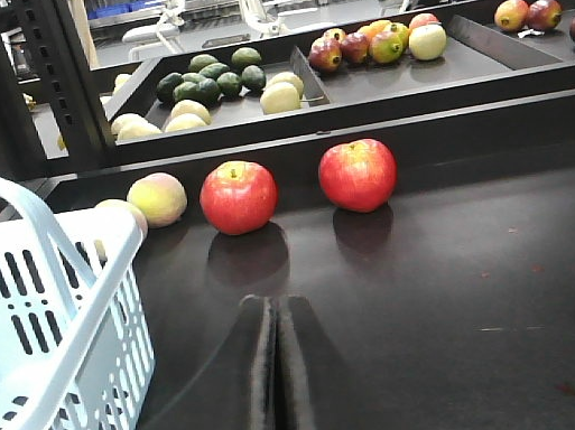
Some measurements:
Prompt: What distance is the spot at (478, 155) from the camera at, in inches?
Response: 31.5 in.

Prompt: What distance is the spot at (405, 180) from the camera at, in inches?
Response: 30.5 in.

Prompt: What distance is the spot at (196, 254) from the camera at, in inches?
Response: 27.2 in.

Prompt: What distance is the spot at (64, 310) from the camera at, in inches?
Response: 13.1 in.

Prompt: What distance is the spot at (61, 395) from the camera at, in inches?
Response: 11.6 in.

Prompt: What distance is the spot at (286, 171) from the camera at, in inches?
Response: 31.7 in.

